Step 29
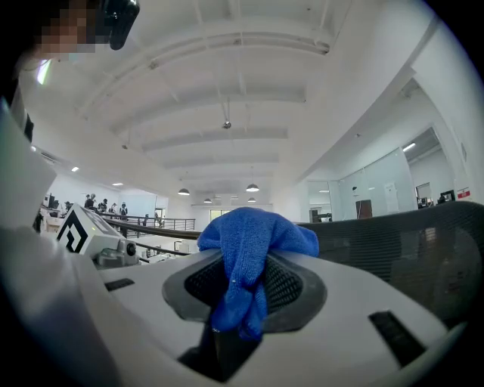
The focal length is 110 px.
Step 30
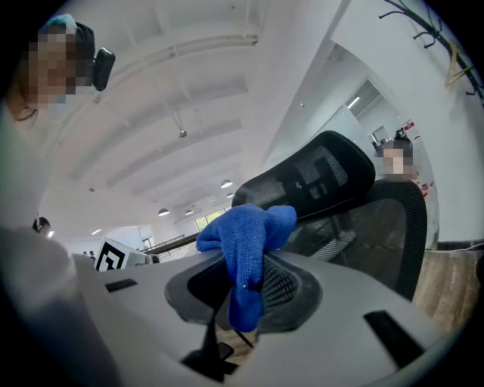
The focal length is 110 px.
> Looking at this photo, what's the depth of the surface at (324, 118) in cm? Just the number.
259
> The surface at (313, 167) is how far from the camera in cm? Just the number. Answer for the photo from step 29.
222
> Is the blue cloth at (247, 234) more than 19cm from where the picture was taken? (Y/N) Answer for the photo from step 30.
N
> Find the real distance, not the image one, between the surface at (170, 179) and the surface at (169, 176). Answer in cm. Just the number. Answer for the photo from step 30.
23
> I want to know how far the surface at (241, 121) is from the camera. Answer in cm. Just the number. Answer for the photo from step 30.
341
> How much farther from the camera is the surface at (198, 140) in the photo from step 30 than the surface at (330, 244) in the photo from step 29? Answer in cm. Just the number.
326
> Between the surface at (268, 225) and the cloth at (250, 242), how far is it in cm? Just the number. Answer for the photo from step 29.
2
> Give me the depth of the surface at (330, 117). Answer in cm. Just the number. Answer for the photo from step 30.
247
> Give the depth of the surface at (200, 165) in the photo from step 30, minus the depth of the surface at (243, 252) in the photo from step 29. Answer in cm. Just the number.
443
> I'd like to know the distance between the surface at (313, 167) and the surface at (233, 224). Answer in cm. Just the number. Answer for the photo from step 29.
265
